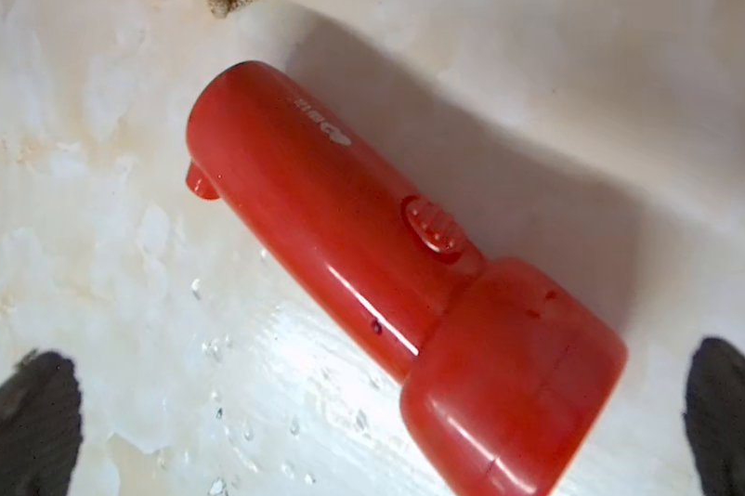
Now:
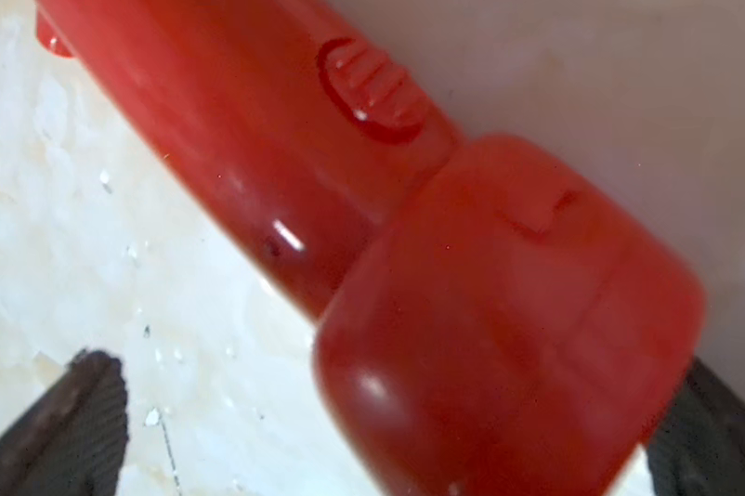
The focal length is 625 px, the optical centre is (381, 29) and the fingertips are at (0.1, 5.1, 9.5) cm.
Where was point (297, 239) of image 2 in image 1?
[388, 323]
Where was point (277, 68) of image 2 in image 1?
[372, 213]
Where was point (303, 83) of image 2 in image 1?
[390, 223]
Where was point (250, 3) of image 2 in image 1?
[355, 174]
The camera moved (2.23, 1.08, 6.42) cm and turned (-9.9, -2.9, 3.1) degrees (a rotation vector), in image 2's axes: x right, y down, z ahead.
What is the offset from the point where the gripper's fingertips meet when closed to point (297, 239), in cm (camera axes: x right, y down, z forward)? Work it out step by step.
Match in image 1: (388, 323)
Lens distortion: small
Corrected for the turn = (388, 323) rotated by (9.9, 2.9, -3.1) degrees = (430, 199)
Shift in x = 430 - 297 = 133 px
Pixels from centre = 430 - 381 = 49 px
Depth = (focal length * move right - pixels from centre * move ahead) / shift = (625 * 2.23 - 49 * 6.42) / 133 = (1393.75 - 314.58) / 133 = 1079.17 / 133 = 8.1 cm
Right of the camera = (x - centre x) * depth / focal length = (297 - 381) * 8.1 / 625 = -1.1 cm
Down from the camera = (y - centre y) * depth / focal length = (239 - 29) * 8.1 / 625 = 2.7 cm
Offset = (right, down, depth) - fingertips = (-1.1, 2.7, 8.1) - (0.1, 5.1, 9.5) = (-1.2, -2.4, -1.4) cm
Between the fingers? no
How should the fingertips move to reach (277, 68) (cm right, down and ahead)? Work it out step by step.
Match in image 1: (372, 213)
Lens distortion: small
Corrected for the turn = (372, 213) rotated by (9.9, 2.9, -3.1) degrees = (410, 100)
Shift in x = 410 - 277 = 133 px
Pixels from centre = 410 - 381 = 29 px
Depth = (focal length * move right - pixels from centre * move ahead) / shift = (625 * 2.23 - 29 * 6.42) / 133 = (1393.75 - 186.18) / 133 = 1207.57 / 133 = 9.1 cm
Right of the camera = (x - centre x) * depth / focal length = (277 - 381) * 9.1 / 625 = -1.5 cm
Down from the camera = (y - centre y) * depth / focal length = (68 - 29) * 9.1 / 625 = 0.6 cm
Offset = (right, down, depth) - fingertips = (-1.5, 0.6, 9.1) - (0.1, 5.1, 9.5) = (-1.6, -4.5, -0.4) cm
Between the fingers? no
